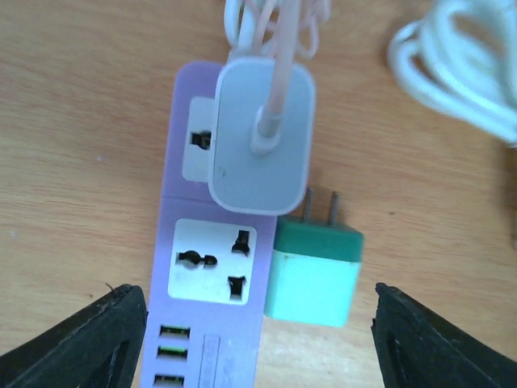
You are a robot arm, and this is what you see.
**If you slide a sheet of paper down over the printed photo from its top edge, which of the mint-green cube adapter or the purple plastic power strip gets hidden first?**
The purple plastic power strip.

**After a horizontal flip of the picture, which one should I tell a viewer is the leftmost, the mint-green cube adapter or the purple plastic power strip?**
The mint-green cube adapter.

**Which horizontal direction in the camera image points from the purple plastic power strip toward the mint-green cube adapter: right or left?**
Right.

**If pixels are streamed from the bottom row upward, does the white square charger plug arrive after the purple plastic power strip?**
Yes.

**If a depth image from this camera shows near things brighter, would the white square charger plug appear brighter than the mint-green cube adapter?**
Yes.

